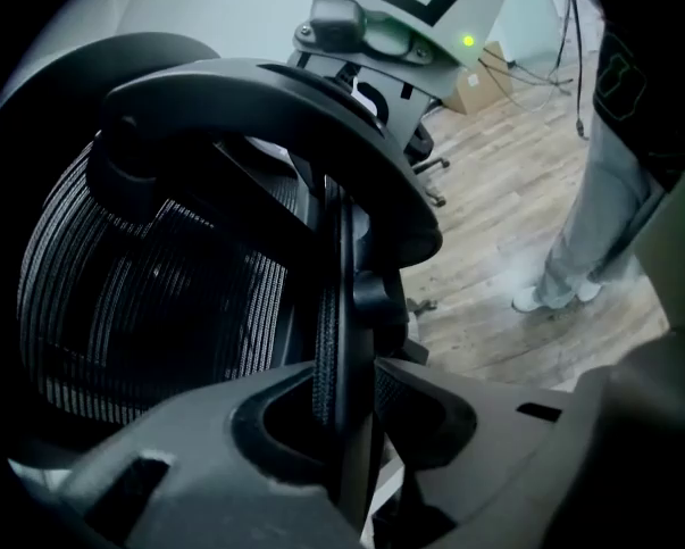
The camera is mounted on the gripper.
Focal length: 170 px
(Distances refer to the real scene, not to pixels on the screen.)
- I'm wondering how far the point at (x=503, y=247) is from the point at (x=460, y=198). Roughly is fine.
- roughly 45 cm
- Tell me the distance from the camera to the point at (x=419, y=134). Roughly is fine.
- Maybe 75 cm.
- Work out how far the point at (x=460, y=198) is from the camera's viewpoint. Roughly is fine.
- Depth: 96 cm.
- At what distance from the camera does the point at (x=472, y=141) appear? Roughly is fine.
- Somewhere near 99 cm.
